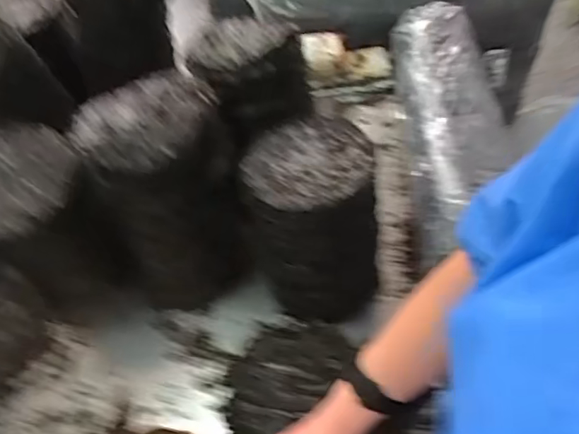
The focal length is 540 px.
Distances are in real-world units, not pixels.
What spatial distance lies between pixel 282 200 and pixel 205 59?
326 mm

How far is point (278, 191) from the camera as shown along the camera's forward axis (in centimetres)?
75.0

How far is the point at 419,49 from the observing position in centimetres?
115.2

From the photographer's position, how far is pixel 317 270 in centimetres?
81.4

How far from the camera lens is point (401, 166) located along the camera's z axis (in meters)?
1.129

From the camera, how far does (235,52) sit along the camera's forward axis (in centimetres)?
89.8

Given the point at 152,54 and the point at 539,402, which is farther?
the point at 152,54

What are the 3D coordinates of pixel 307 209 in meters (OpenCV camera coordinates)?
(0.025, -0.010, 0.727)

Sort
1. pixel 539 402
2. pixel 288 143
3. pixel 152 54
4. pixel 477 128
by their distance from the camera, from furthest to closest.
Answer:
1. pixel 152 54
2. pixel 477 128
3. pixel 288 143
4. pixel 539 402

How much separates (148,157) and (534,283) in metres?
0.570

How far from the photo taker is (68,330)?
1.000 m

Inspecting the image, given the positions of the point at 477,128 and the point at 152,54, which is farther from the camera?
the point at 152,54

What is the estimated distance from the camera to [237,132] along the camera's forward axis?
0.916 metres

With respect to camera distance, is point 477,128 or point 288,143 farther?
point 477,128

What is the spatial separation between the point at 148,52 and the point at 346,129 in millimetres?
588

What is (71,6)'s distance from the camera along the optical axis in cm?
103.4

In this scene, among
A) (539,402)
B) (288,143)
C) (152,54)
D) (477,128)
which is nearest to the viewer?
(539,402)

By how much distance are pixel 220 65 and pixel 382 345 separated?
22.41 inches

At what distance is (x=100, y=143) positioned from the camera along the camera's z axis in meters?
0.748

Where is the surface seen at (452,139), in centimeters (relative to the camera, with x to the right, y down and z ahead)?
(30.6, -14.6, 99.9)

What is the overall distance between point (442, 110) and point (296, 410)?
62.9cm

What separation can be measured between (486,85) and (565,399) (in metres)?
0.972

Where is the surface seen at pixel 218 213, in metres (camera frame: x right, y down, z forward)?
(-0.112, -0.005, 0.861)
